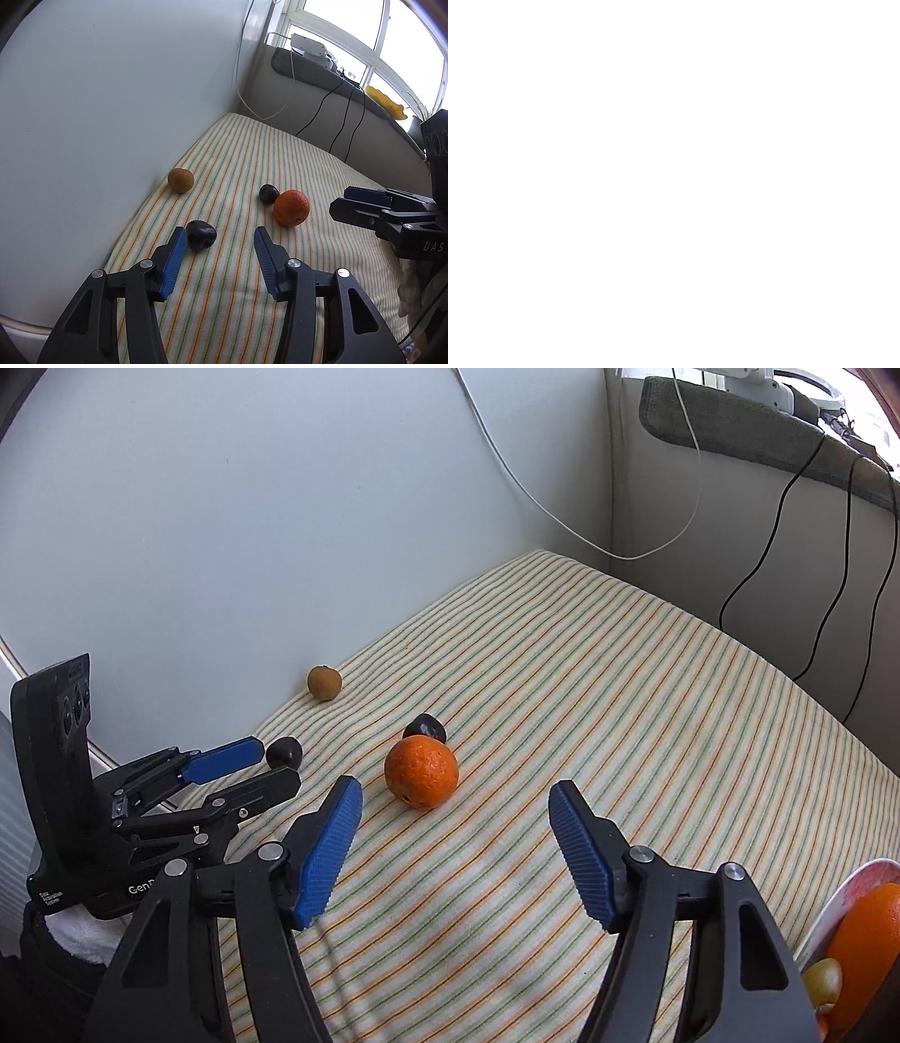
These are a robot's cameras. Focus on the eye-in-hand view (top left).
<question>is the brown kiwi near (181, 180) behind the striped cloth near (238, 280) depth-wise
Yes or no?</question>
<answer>Yes</answer>
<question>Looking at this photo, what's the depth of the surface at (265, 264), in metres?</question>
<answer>0.089 metres</answer>
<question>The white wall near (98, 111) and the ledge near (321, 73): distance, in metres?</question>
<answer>0.533 metres</answer>
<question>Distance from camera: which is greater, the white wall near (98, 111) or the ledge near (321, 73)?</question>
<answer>The ledge</answer>
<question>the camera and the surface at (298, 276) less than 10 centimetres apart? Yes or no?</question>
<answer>Yes</answer>
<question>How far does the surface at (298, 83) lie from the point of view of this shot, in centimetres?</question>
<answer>39.1 centimetres</answer>
